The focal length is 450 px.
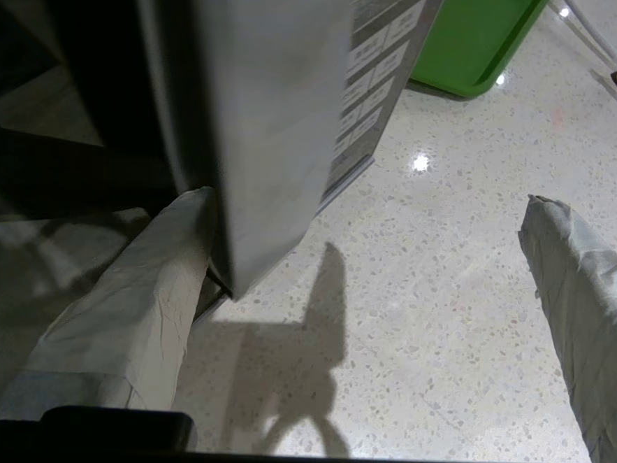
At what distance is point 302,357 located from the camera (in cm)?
25.6

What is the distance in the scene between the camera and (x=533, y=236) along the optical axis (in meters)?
0.11

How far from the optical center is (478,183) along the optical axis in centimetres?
32.5

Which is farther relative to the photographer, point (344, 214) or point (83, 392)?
point (344, 214)

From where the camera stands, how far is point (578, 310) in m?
0.09

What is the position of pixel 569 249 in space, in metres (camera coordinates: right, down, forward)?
(0.058, 0.004, 0.097)

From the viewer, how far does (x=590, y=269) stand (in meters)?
0.09

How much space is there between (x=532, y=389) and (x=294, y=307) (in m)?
0.15

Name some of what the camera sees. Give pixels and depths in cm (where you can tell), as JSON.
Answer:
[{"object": "silver handle", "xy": [272, 117]}, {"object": "green tray", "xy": [480, 25], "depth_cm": 38.2}]

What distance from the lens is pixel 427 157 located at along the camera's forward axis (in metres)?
0.33

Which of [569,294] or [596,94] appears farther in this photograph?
[596,94]

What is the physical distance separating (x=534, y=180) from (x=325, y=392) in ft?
0.73

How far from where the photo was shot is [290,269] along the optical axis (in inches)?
10.88

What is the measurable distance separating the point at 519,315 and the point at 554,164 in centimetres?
13.2

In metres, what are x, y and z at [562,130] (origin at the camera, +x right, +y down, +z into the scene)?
(0.208, -0.082, 0.355)

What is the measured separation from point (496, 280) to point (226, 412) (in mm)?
189

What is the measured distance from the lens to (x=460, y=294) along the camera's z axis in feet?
0.94

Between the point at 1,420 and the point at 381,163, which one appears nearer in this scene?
the point at 1,420
